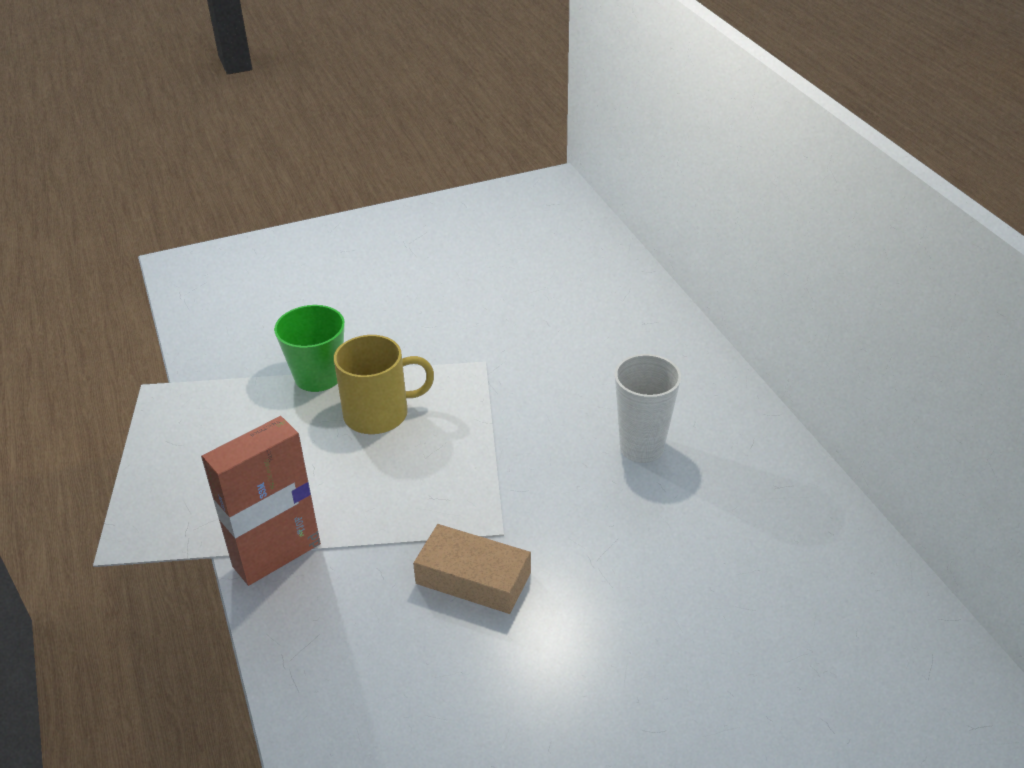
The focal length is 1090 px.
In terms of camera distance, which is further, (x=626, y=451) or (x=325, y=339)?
(x=325, y=339)

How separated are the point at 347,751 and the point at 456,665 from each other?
13.4 centimetres

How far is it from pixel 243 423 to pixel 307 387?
0.304ft

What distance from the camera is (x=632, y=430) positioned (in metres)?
1.25

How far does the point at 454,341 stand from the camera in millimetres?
1472

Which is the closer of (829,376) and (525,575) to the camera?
(525,575)

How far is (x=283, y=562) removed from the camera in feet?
3.85

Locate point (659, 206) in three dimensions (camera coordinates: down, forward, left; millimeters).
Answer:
(-252, 1555, -210)

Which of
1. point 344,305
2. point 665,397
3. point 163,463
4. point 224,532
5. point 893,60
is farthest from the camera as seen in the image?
point 893,60

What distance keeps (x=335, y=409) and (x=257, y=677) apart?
1.283 feet

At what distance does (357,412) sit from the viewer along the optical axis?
1312mm

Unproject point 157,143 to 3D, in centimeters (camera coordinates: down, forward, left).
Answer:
(-75.0, 341.3, 110.5)

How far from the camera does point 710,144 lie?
137.3cm

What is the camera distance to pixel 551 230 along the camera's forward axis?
1676 mm

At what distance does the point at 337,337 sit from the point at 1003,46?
335.5cm

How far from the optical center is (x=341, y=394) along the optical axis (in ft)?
4.31

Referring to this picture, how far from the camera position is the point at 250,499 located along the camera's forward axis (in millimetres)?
1093
